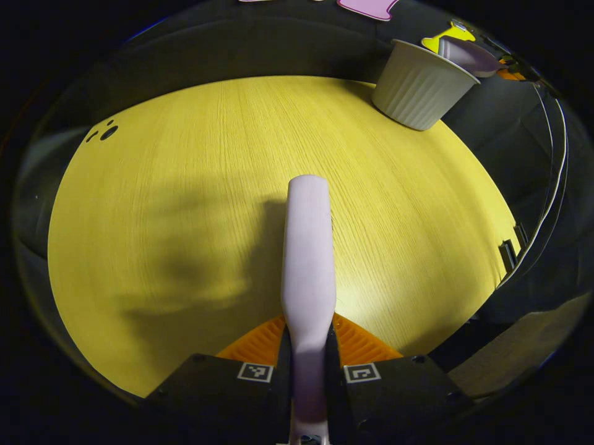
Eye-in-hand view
<question>Checking: how far is the yellow desktop at x=190, y=186 from my camera right now?
[A] 20cm
[B] 9cm</question>
<answer>A</answer>
<question>How far does the pale lilac broom at x=307, y=246 lie from the point of view of this shot?
[A] 47cm
[B] 95cm
[C] 23cm
[D] 12cm</question>
<answer>D</answer>
<question>So which is further, the point at x=316, y=335 or the point at x=179, y=343?
[A] the point at x=316, y=335
[B] the point at x=179, y=343</question>
<answer>B</answer>
<question>how far away is the point at x=403, y=321 from the camera in this shot
[A] 17cm
[B] 5cm
[C] 9cm</question>
<answer>A</answer>
<question>I need to know if the point at x=176, y=266 is closer than 22cm to the camera.
[A] No
[B] Yes</question>
<answer>B</answer>
